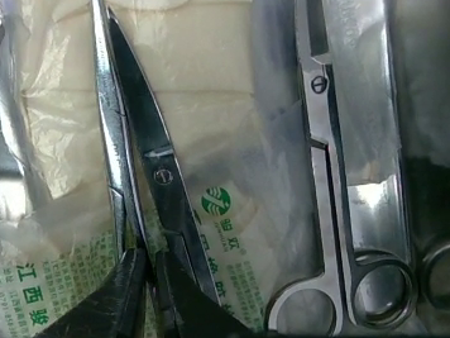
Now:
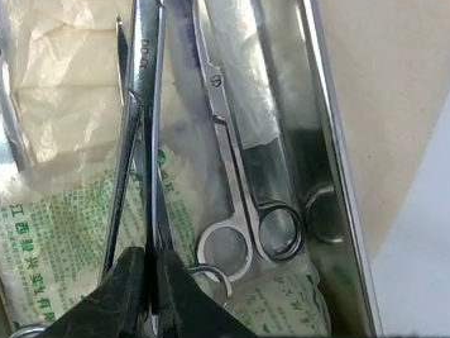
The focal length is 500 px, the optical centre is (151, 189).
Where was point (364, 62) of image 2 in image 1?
out of view
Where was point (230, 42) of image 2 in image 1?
[343, 31]
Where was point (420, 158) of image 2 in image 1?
out of view
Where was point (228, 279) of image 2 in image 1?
out of view
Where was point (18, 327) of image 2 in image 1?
out of view
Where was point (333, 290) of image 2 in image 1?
out of view
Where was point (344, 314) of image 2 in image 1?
out of view
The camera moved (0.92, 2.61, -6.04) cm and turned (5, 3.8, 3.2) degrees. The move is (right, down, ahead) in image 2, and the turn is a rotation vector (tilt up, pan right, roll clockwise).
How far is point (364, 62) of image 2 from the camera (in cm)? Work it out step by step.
Same point in image 1: out of view, so can't triangulate
Depth by eye ≈ 22.6 cm
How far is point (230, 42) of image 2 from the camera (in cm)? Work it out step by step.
Same point in image 1: (343, 31)
Lens distortion: small
Corrected for the turn = (343, 31) rotated by (-5, -3.8, -3.2) degrees = (294, 72)
Disparity in x = 294 − 230 = 64 px
Pixels from centre = 294 − 151 = 143 px
Depth = (focal length × move right − pixels from centre × move ahead) / disparity = (500 × 0.92 − 143 × (-6.04)) / 64 = (460 − (-863.72)) / 64 = 1323.72 / 64 = 20.7 cm
